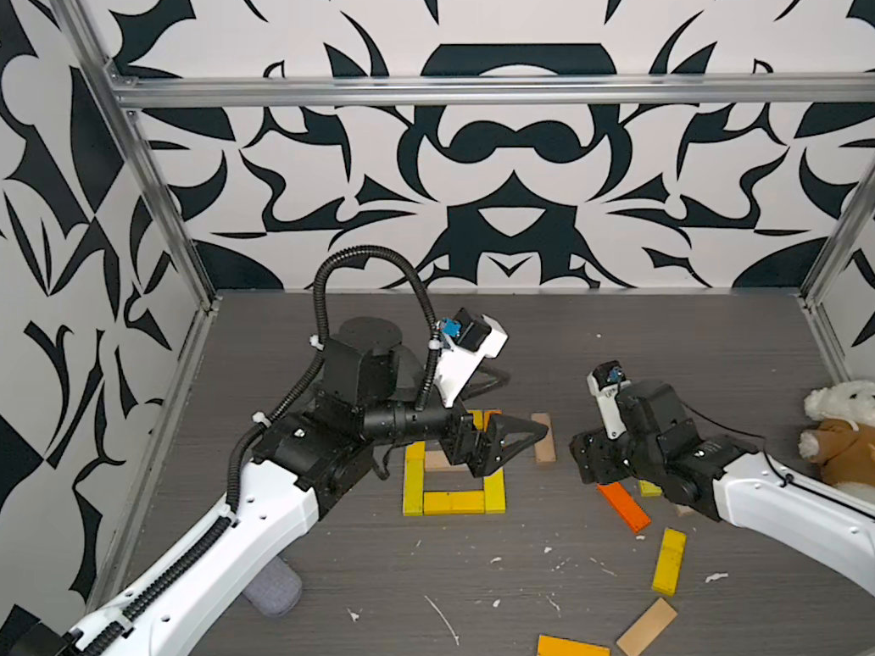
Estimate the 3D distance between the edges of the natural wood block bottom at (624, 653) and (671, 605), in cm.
8.9
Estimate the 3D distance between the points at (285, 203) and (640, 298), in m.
0.691
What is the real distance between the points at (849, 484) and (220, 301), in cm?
111.6
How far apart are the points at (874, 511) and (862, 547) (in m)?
0.040
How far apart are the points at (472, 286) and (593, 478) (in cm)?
55.8
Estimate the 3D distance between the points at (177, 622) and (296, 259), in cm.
88.7
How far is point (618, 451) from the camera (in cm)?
78.7
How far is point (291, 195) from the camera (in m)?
1.109
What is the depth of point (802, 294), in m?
1.272
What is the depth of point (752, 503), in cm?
58.8
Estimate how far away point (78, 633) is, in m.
0.417
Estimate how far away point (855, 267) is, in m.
1.162
